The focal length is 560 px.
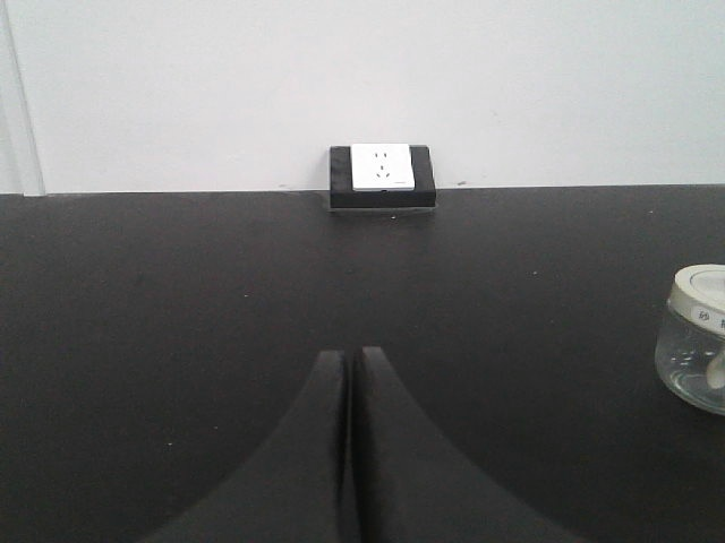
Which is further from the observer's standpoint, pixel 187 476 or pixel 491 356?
pixel 491 356

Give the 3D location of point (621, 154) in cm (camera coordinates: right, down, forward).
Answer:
(41.4, -14.1, 86.2)

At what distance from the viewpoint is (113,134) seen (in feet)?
2.65

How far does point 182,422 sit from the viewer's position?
36.5cm

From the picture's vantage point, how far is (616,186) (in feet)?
2.87

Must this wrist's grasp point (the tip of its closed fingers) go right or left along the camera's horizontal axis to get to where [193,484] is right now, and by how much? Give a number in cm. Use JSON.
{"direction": "left", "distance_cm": 8.9}

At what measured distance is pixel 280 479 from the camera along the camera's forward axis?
0.07 metres

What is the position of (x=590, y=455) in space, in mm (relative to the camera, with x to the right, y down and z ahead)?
(146, 127, 342)

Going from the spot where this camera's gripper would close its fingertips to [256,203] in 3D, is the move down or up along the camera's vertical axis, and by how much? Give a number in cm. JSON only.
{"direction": "up", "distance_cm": 9.1}

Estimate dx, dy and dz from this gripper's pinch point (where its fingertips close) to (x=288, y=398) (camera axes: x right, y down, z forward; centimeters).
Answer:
(-4.3, 7.6, 26.8)

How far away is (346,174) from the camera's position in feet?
2.57

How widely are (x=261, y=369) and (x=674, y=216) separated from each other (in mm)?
602

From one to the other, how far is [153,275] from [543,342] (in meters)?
0.38

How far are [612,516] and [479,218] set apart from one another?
18.31 inches

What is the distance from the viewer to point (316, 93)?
80.3 cm

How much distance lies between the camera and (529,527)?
0.195ft

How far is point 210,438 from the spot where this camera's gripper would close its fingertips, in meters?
0.26

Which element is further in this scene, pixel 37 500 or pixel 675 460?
pixel 675 460

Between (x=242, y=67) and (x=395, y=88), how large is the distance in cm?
21.8

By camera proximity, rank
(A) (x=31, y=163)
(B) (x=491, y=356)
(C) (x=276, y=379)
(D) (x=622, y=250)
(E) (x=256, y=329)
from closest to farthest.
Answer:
(C) (x=276, y=379) → (B) (x=491, y=356) → (E) (x=256, y=329) → (D) (x=622, y=250) → (A) (x=31, y=163)

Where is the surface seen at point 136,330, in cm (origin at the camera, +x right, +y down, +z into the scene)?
(-17.9, 7.1, 46.8)

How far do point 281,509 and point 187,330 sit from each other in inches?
16.84

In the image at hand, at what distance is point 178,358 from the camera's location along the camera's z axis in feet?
1.42

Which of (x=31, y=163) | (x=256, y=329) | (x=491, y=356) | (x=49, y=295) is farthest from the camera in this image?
(x=31, y=163)

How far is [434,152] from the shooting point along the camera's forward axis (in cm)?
84.8

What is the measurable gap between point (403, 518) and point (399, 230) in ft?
2.08

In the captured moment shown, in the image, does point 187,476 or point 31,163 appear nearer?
point 187,476
